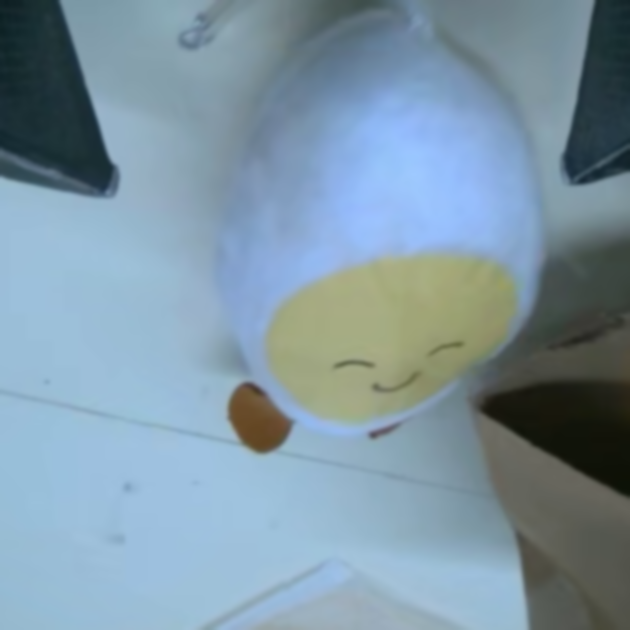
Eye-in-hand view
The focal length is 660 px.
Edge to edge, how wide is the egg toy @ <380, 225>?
Somewhere near 6.6 cm.

